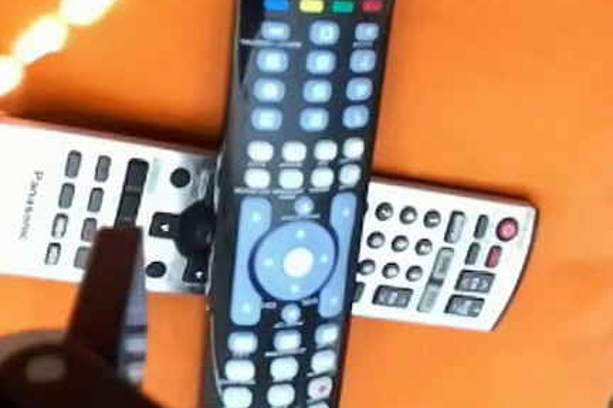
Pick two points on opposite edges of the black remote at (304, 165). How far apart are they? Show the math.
Real size: about 4.2 cm
Endpoints: (219, 157), (370, 172)
Size in the image = sqrt((370 - 219)^2 + (172 - 157)^2) = 152 px
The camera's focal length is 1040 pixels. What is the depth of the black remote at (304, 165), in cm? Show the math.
Depth = focal length * real size / size in the image = 1040 * 4.2 / 152 = 28.7 cm
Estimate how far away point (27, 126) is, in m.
0.304
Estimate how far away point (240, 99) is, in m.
0.273
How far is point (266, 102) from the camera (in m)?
0.274
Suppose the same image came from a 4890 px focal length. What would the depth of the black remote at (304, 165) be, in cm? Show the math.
Depth = focal length * real size / size in the image = 4890 * 4.2 / 152 = 135.1 cm
